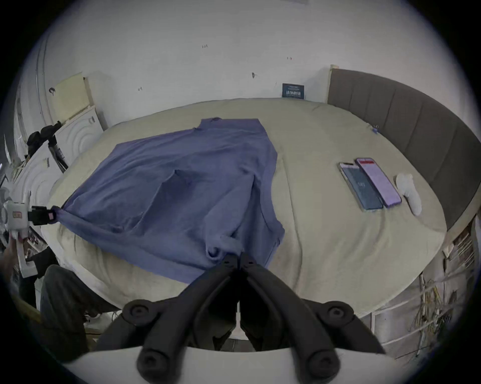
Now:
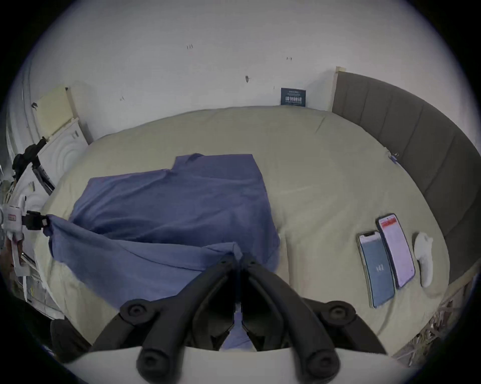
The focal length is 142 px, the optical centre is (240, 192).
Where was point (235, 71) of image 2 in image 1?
[243, 68]
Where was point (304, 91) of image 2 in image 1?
[302, 86]
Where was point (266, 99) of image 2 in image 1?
[270, 92]
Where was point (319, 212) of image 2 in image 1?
[306, 149]
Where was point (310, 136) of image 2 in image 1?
[303, 114]
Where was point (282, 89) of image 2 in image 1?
[284, 84]
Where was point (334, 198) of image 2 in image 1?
[318, 144]
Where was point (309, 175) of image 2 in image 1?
[300, 132]
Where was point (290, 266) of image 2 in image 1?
[286, 171]
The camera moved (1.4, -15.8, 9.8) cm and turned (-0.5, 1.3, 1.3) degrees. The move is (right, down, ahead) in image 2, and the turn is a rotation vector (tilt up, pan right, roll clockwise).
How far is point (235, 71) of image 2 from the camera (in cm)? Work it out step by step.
Match in image 1: (243, 68)
Lens distortion: too large to triangulate
Depth by eye ≈ 67.4 cm
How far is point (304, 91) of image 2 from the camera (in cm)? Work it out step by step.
Match in image 1: (302, 86)
Lens distortion: too large to triangulate
Depth by eye ≈ 74.5 cm
